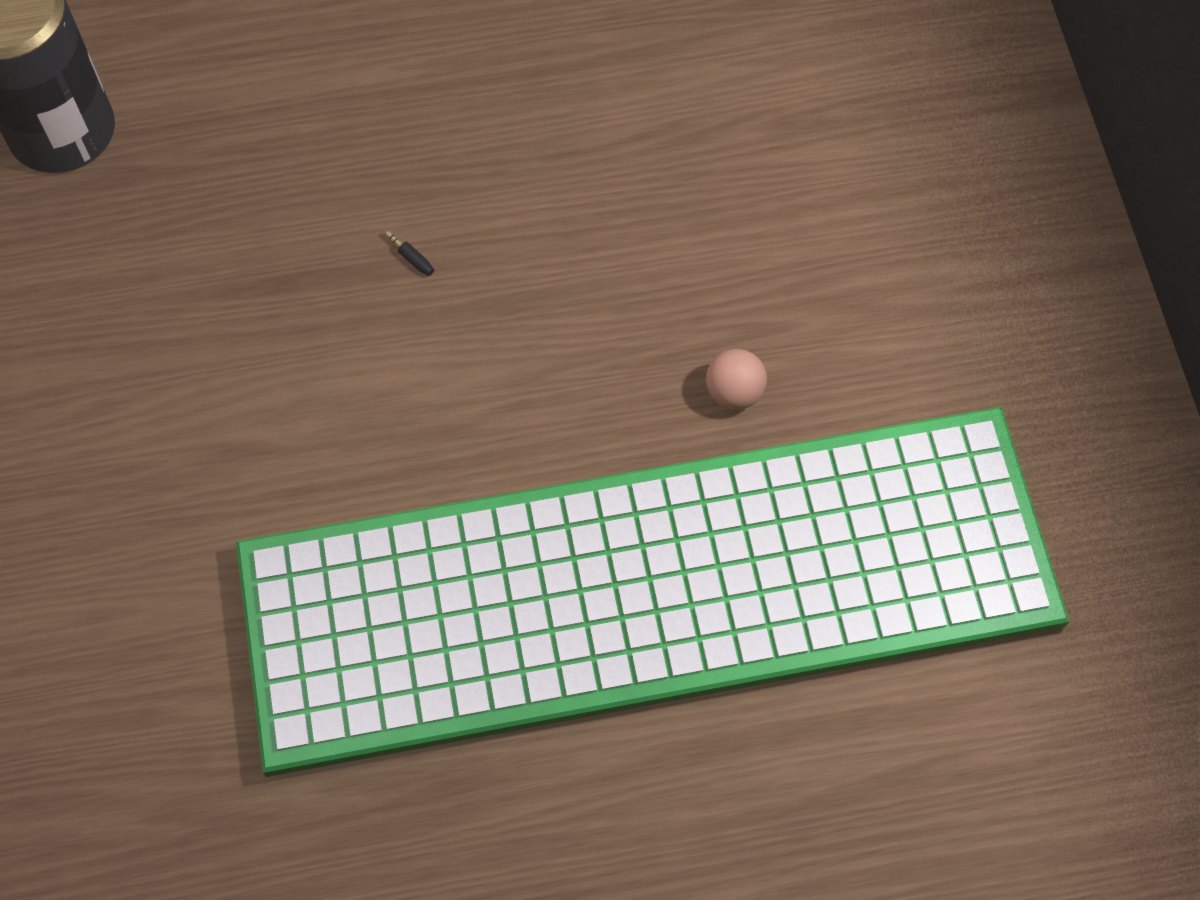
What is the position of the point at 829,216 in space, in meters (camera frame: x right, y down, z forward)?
(0.138, -0.141, 1.049)

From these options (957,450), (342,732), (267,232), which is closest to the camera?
(342,732)

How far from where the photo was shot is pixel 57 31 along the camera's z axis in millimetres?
959

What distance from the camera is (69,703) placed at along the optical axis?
92.4cm

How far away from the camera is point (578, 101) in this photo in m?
1.081

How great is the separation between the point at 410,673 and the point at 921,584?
0.910 ft

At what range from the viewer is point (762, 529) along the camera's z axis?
0.948 meters

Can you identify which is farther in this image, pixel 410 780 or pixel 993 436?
pixel 993 436

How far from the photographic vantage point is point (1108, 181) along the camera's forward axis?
1.060m

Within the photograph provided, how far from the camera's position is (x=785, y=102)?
3.549ft

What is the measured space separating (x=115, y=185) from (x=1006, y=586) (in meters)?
0.576

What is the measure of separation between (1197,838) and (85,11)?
823 millimetres

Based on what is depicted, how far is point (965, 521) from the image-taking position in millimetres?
954

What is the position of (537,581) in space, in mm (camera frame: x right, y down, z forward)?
(-34, 71, 936)

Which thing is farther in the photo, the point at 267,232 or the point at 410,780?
the point at 267,232

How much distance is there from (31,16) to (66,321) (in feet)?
0.571

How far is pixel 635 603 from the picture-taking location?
93.1 centimetres
